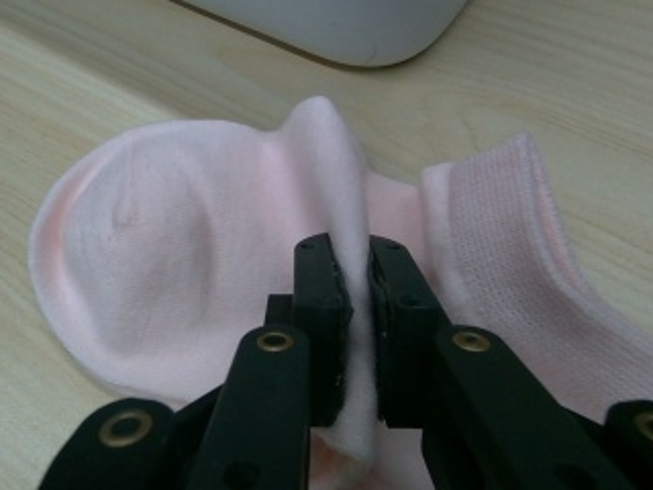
<question>distance camera the spot at (x=594, y=33)
(in cm) No need to be exact.</question>
<answer>16 cm</answer>
<question>In this photo, does the pale pink sock @ (x=184, y=246) lie less than 6 cm from the point the shot was taken from? (Y/N)</question>
<answer>N</answer>
<question>Please tell me the depth of the spot at (x=519, y=466) as seen from the camera. (in cm) No need to be exact.</question>
<answer>5 cm</answer>
<question>Estimate the camera's range to the spot at (x=162, y=66). (in cm) No need to be exact.</question>
<answer>16 cm</answer>
